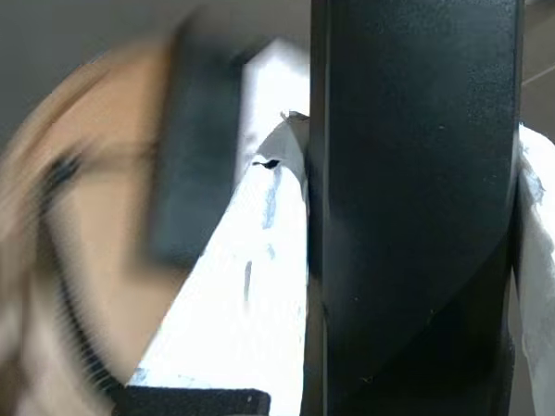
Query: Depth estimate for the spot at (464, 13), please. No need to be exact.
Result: 103 mm.
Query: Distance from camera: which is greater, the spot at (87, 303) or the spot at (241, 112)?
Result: The spot at (241, 112).
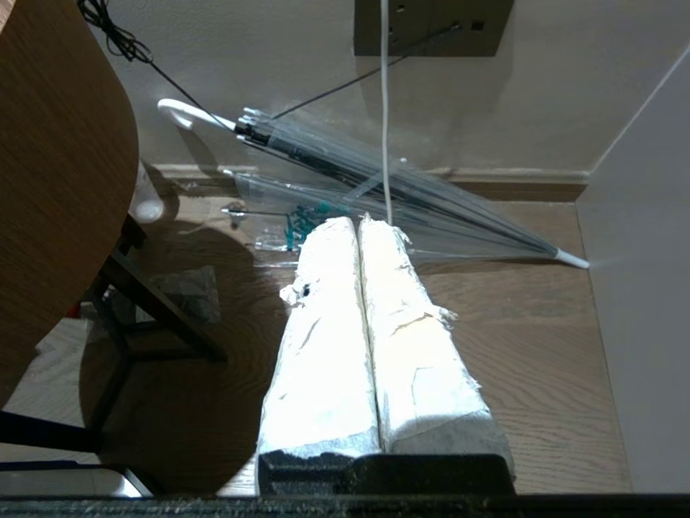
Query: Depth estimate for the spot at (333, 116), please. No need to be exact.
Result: 688 mm.
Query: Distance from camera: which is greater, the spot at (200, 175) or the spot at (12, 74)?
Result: The spot at (200, 175).
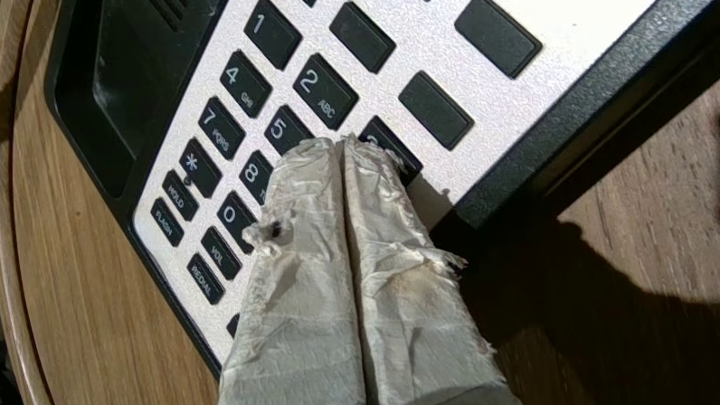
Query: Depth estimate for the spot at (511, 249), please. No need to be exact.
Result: 156 mm.
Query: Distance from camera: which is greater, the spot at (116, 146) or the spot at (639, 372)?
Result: The spot at (116, 146).
